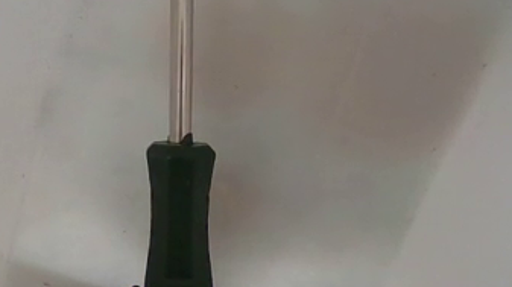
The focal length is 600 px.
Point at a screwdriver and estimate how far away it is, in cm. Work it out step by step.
Pixel: (178, 286)
Opposite edges: (147, 158), (214, 158)
Apparent size = 214 - 147 = 67 px
Actual size ≈ 1.4 cm
Distance = focal length × actual size / apparent size = 600 × 1.4 / 67 = 12.5 cm
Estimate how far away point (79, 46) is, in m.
0.147
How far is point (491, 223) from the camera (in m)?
0.154
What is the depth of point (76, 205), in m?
0.162
